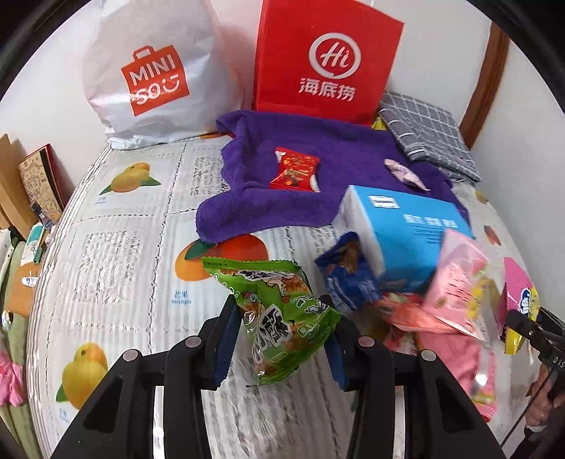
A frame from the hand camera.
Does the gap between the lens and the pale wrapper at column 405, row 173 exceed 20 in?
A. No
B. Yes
A.
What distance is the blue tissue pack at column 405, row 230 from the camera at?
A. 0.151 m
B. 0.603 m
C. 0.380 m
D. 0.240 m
A.
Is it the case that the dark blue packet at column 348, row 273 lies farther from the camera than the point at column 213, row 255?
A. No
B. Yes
A.
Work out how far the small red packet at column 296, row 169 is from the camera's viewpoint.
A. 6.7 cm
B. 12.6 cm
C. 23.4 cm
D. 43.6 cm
C.
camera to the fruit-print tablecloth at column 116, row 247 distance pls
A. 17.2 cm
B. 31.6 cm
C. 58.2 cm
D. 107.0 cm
A.
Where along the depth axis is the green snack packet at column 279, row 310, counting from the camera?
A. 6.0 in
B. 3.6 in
B.
